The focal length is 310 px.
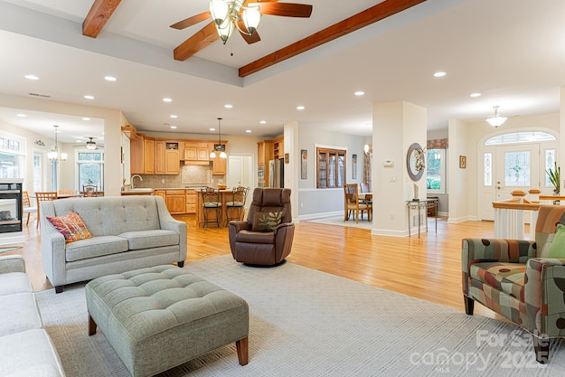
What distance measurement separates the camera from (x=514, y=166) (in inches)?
318

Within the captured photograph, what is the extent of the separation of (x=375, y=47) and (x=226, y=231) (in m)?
4.53

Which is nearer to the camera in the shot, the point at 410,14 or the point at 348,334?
the point at 348,334

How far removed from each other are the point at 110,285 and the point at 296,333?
1.30m

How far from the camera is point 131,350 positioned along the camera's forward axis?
145 centimetres

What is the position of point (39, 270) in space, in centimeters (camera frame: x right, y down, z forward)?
(-293, 99, 367)

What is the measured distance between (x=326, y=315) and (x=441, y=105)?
18.9 ft

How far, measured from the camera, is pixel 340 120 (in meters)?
8.14

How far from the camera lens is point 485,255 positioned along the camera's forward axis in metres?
2.41

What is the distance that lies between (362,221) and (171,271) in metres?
6.66

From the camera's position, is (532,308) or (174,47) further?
(174,47)

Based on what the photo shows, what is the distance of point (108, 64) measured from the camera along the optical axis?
4.06 meters

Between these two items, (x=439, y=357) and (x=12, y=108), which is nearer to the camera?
(x=439, y=357)

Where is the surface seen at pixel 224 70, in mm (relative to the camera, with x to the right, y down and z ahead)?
(-922, -1872, 4892)

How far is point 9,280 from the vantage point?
6.19ft

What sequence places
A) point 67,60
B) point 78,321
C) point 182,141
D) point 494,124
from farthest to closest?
point 182,141
point 494,124
point 67,60
point 78,321

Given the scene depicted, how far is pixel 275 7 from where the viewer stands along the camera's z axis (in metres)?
2.50

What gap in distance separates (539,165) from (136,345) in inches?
374

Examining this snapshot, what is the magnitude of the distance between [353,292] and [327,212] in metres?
6.51

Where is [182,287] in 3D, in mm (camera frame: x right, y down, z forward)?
(-646, 641, 1966)

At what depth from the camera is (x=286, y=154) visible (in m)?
8.34

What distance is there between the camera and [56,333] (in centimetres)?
220

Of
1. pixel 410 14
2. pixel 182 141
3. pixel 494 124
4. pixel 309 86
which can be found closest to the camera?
pixel 410 14
